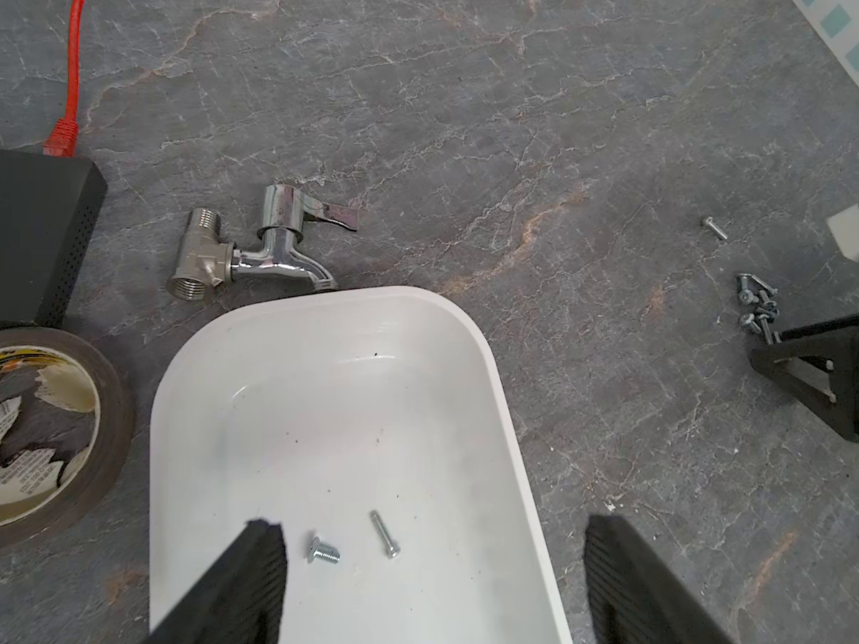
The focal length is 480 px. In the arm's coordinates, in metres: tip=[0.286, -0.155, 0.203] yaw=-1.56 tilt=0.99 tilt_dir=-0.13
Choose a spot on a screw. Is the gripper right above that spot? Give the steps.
Screw: pixel (318, 551)
Spot straight below the gripper: (353, 556)
Error right in the image ≈ -0.018 m
Error up in the image ≈ 0.002 m
Image right, in the arm's axes = (cos(yaw), sin(yaw)) = (cos(-1.56), sin(-1.56)) = (0.011, -1.000)
Image up, in the arm's axes = (-sin(yaw), cos(yaw)) = (1.000, 0.011)
Move = error right × image right + error up × image up = -0.018 × (0.011, -1.000) + 0.002 × (1.000, 0.011) = (0.002, 0.018) m
New position = tip + move = (0.286, -0.155) + (0.002, 0.018) = (0.288, -0.137) m
Length of the move = √(0.002² + 0.018²) = 0.018 m
Lined up (within 0.02 m)? 0.018 < 0.02, so yes
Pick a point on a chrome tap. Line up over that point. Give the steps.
Chrome tap: pixel (214, 261)
Spot straight below the gripper: (353, 556)
Error right in the image ≈ -0.095 m
Error up in the image ≈ 0.145 m
Image right, in the arm's axes = (cos(yaw), sin(yaw)) = (cos(-1.56), sin(-1.56)) = (0.011, -1.000)
Image up, in the arm's axes = (-sin(yaw), cos(yaw)) = (1.000, 0.011)
Move = error right × image right + error up × image up = -0.095 × (0.011, -1.000) + 0.145 × (1.000, 0.011) = (0.144, 0.097) m
New position = tip + move = (0.286, -0.155) + (0.144, 0.097) = (0.430, -0.058) m
Length of the move = √(0.144² + 0.097²) = 0.174 m
Already lined up (within 0.02 m)? 0.174 ≥ 0.02, so no
